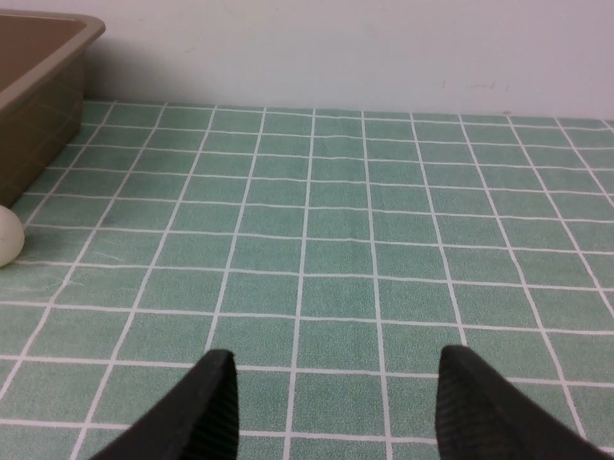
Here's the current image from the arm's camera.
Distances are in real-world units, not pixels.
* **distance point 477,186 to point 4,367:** 13.9in
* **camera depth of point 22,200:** 17.0in
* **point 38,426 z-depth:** 10.9in
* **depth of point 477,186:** 18.4in
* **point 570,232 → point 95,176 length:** 14.3in
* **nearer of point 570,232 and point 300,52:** Point 570,232
